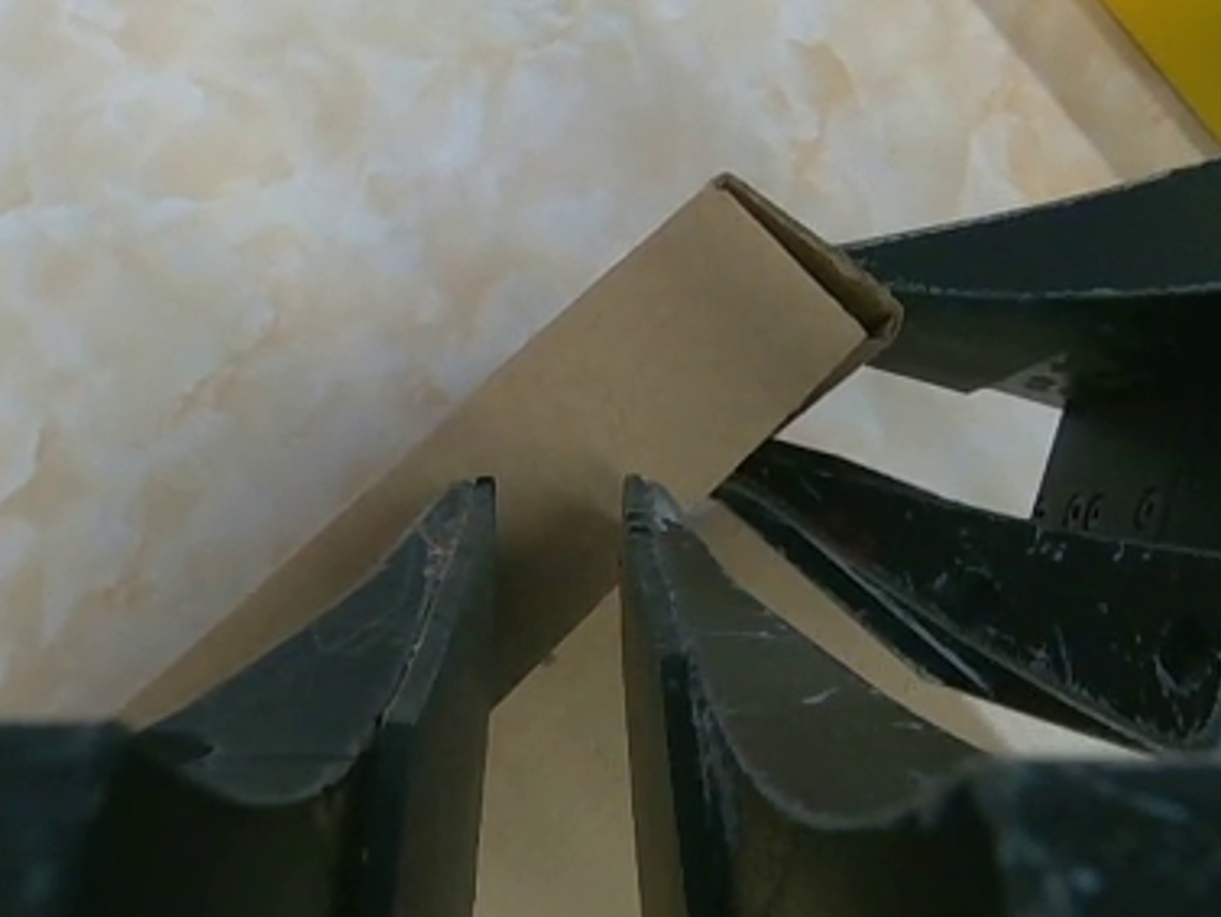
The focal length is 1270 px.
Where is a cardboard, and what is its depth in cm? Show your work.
Location: (733, 319)
Opposite edges: (437, 428), (595, 604)
Size in the image = sqrt((595 - 437)^2 + (604 - 428)^2) = 237 px
Physical size: about 2.9 cm
Depth = focal length * physical size / size in the image = 1270 * 2.9 / 237 = 15.5 cm
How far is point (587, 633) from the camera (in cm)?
28.4
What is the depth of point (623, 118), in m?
0.314
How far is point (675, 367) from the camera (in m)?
0.162
